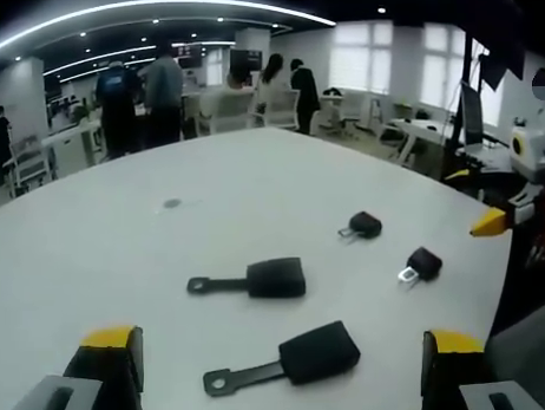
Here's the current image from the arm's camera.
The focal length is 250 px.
camera range to the spot at pixel (389,364): 21 centimeters
camera range to the spot at pixel (288,193): 58 centimeters
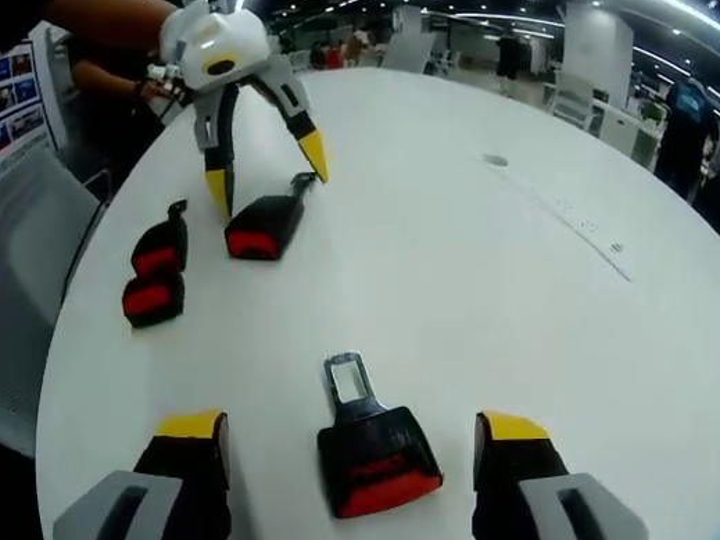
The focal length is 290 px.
camera range to the spot at pixel (418,193): 30 centimeters
camera range to the spot at pixel (146,260): 21 centimeters
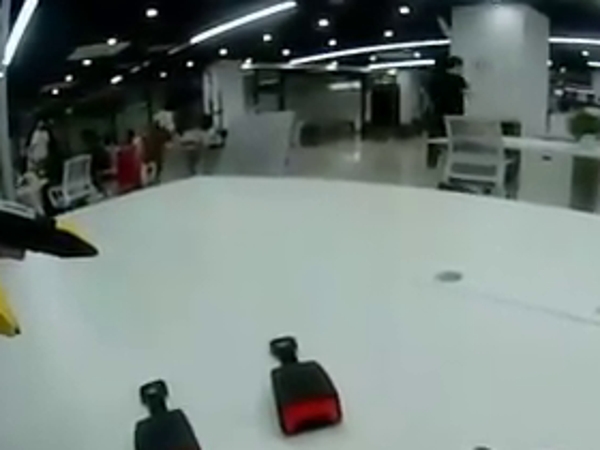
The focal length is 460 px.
camera range to the spot at pixel (268,337): 53 centimeters
camera range to the spot at pixel (144,50): 588 centimeters
